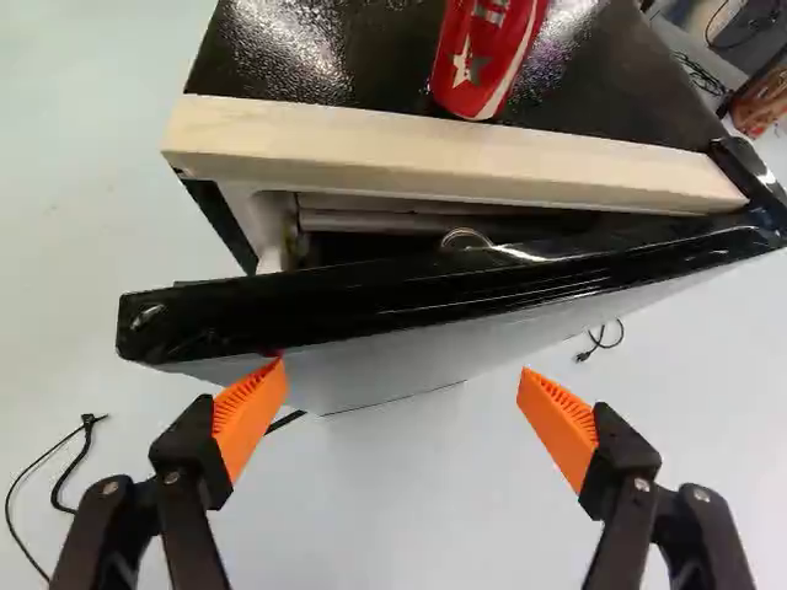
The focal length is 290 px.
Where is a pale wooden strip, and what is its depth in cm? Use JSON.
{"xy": [442, 150], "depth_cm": 20.7}
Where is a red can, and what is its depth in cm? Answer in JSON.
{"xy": [486, 55], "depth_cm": 17.8}
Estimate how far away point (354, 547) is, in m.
0.752
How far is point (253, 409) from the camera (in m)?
0.142
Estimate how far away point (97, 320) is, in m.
0.806
